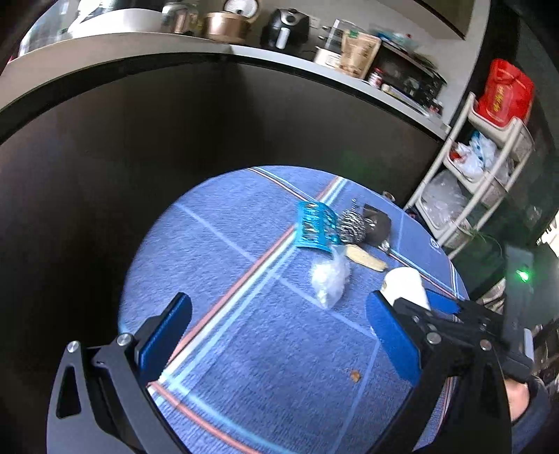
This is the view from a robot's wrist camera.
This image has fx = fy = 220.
Operator: The brown crumb is how far from the camera?
Robot: ~6.8 inches.
Operator: Given the wrapper @ [330, 279] and point [205, 389], return the one farther from the camera.
Robot: The wrapper @ [330, 279].
Operator: Does point [353, 386] lie farther from the camera than point [376, 310]?
Robot: Yep.
Operator: What is the distance between the camera and point [317, 392]?
Robot: ~6.1 inches.
